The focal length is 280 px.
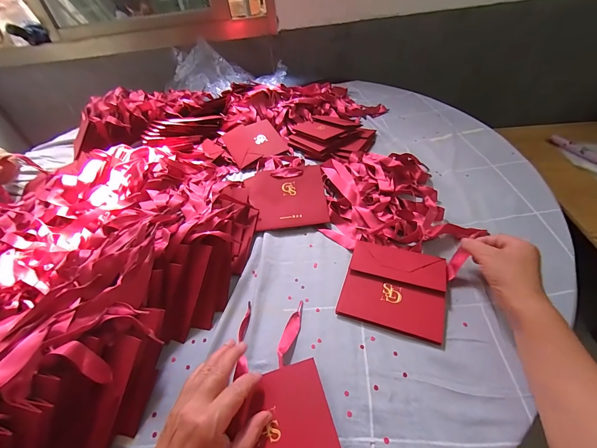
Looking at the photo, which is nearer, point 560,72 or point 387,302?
point 387,302

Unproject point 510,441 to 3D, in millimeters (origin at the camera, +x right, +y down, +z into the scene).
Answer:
(216, 221, 286)

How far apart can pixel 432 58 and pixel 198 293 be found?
1495 millimetres

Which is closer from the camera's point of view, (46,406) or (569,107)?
(46,406)

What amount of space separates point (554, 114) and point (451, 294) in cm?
150.4

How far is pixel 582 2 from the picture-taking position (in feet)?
3.727

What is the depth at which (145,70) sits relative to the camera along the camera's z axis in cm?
120.5

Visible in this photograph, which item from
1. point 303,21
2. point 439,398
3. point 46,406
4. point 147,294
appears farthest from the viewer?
point 303,21

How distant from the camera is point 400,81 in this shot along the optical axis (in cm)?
138.6

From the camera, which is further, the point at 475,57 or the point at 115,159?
the point at 475,57

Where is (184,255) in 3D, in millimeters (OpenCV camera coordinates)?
(-165, 45, 406)

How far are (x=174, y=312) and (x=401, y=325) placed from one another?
0.311 meters

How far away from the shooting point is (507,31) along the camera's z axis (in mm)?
1225

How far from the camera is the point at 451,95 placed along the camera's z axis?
54.66 inches

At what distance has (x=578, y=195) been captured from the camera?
3.292 feet

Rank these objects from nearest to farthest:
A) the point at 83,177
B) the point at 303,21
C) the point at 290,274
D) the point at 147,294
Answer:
the point at 147,294 < the point at 290,274 < the point at 83,177 < the point at 303,21

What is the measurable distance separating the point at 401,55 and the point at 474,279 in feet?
4.217

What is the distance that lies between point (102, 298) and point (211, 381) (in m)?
0.170

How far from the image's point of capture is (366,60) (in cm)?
132.6

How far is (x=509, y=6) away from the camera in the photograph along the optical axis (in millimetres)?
1179

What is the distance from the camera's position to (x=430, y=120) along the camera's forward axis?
0.835 meters

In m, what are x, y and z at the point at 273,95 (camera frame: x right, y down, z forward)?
(-0.078, -0.397, 0.865)

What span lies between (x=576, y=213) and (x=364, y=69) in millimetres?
1022
